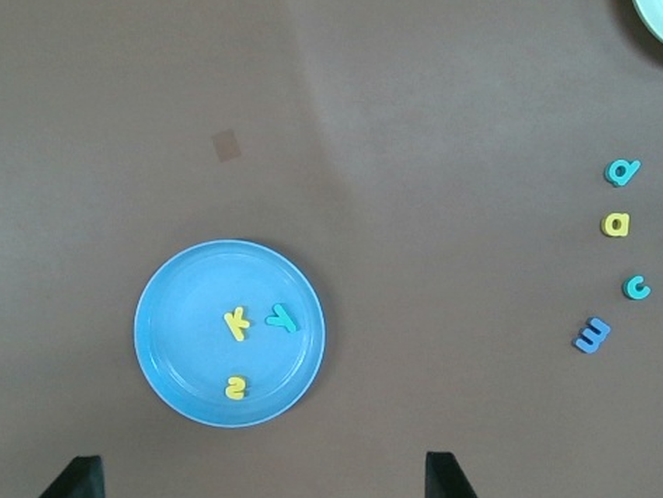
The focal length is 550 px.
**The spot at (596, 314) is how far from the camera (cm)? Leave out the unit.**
59.5

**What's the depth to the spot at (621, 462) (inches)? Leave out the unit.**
24.0

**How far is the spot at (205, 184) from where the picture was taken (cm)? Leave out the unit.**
56.7

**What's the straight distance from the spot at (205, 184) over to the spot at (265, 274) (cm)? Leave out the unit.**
11.4

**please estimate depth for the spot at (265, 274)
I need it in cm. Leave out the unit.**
57.2

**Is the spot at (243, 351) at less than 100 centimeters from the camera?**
yes

